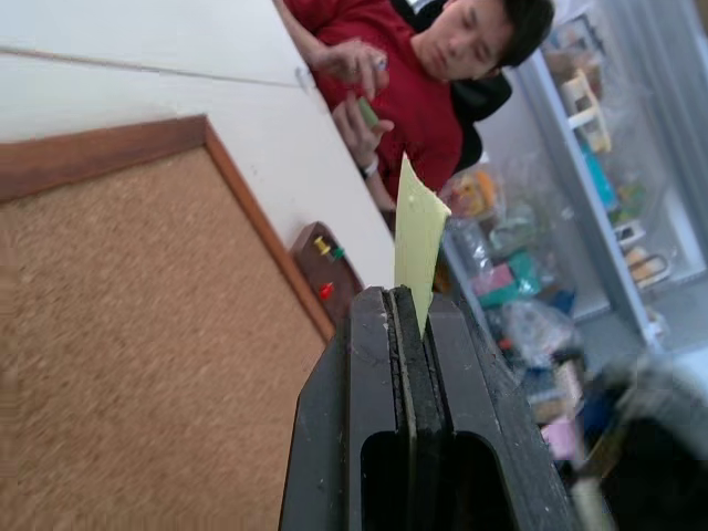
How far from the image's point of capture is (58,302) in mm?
144

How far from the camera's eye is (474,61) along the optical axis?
0.878 m

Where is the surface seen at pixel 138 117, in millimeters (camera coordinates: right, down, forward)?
(-118, -83, 237)

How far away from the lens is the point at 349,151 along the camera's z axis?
2.171 ft

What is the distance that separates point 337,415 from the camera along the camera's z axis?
0.063 metres

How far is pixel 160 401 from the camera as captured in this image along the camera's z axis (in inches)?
6.51

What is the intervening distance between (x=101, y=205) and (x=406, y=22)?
92.3cm

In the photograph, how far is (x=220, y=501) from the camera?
0.174 meters

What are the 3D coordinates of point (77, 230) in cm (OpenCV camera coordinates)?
(-10.3, -1.4, 16.1)

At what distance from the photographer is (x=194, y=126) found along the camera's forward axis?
256 mm

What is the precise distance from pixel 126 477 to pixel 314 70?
2.211 ft

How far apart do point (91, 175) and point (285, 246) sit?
0.169m

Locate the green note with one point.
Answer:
(419, 237)

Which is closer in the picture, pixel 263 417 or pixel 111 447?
pixel 111 447

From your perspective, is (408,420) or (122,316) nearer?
(408,420)

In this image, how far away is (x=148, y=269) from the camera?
0.185 meters

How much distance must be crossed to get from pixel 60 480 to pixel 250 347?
4.34 inches

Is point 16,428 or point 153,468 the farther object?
point 153,468
